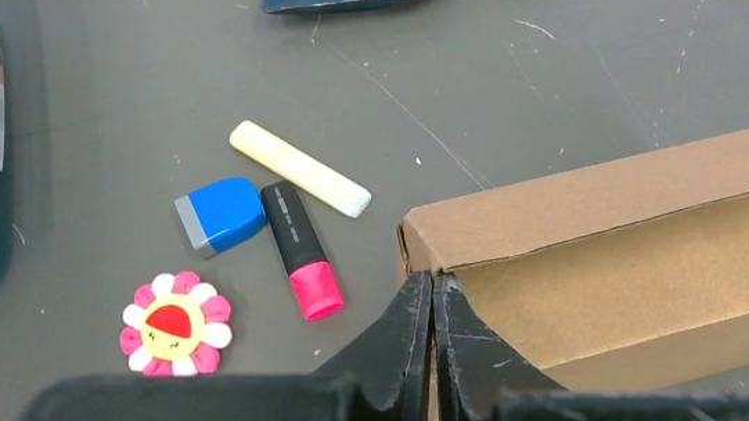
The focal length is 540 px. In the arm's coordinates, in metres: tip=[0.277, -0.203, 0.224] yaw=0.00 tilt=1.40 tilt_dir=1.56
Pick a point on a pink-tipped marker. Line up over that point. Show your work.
Pink-tipped marker: at (313, 280)
Where the gripper would land: (432, 285)
Error right in the image ≈ -0.068 m
Error up in the image ≈ 0.082 m
Image right, in the arm's axes = (cos(yaw), sin(yaw)) = (cos(0.00), sin(0.00)) = (1.000, 0.000)
Image up, in the arm's axes = (-sin(yaw), cos(yaw)) = (0.000, 1.000)
Move = error right × image right + error up × image up = -0.068 × (1.000, 0.000) + 0.082 × (0.000, 1.000) = (-0.068, 0.082) m
Target = tip + move = (0.277, -0.203) + (-0.068, 0.082) = (0.209, -0.121) m
Distance to move = √((-0.068)² + 0.082²) = 0.107 m
Lined up already (within 0.02 m)? 0.107 ≥ 0.02, so no
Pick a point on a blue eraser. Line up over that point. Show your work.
Blue eraser: at (220, 213)
Where the gripper would land: (432, 285)
Error right in the image ≈ -0.135 m
Error up in the image ≈ 0.127 m
Image right, in the arm's axes = (cos(yaw), sin(yaw)) = (cos(0.00), sin(0.00)) = (1.000, 0.000)
Image up, in the arm's axes = (-sin(yaw), cos(yaw)) = (0.000, 1.000)
Move = error right × image right + error up × image up = -0.135 × (1.000, 0.000) + 0.127 × (0.000, 1.000) = (-0.135, 0.127) m
Target = tip + move = (0.277, -0.203) + (-0.135, 0.127) = (0.142, -0.076) m
Distance to move = √((-0.135)² + 0.127²) = 0.185 m
Lined up already (within 0.02 m)? 0.185 ≥ 0.02, so no
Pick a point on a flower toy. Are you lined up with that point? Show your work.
Flower toy: at (175, 335)
Where the gripper would land: (432, 285)
Error right in the image ≈ -0.149 m
Error up in the image ≈ 0.044 m, after correcting for the viewing angle (in raw pixels, the point is below the landing spot)
Image right, in the arm's axes = (cos(yaw), sin(yaw)) = (cos(0.00), sin(0.00)) = (1.000, 0.000)
Image up, in the arm's axes = (-sin(yaw), cos(yaw)) = (0.000, 1.000)
Move = error right × image right + error up × image up = -0.149 × (1.000, 0.000) + 0.044 × (0.000, 1.000) = (-0.149, 0.044) m
Target = tip + move = (0.277, -0.203) + (-0.149, 0.044) = (0.128, -0.159) m
Distance to move = √((-0.149)² + 0.044²) = 0.155 m
Lined up (within 0.02 m)? 0.155 ≥ 0.02, so no
